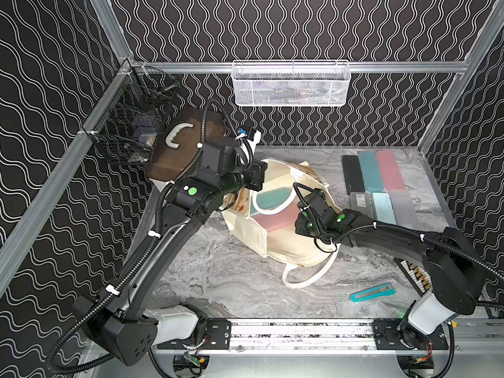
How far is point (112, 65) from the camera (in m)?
0.879
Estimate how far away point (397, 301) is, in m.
0.817
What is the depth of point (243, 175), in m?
0.596
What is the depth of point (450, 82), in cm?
101.3
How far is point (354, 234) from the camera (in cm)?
58.7
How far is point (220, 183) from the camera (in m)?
0.524
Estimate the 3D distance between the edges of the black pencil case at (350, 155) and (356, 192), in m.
0.200
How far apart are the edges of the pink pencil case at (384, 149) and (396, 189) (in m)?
0.204
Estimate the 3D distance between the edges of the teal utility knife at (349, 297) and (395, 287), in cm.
14.8
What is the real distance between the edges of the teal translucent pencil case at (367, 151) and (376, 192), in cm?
20.4
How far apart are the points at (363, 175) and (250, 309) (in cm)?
66.4
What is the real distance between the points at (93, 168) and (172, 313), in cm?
49.9
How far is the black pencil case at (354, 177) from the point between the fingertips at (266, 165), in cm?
53.0
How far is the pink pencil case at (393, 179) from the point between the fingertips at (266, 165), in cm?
65.0
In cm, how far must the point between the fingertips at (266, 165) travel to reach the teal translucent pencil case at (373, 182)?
56.1
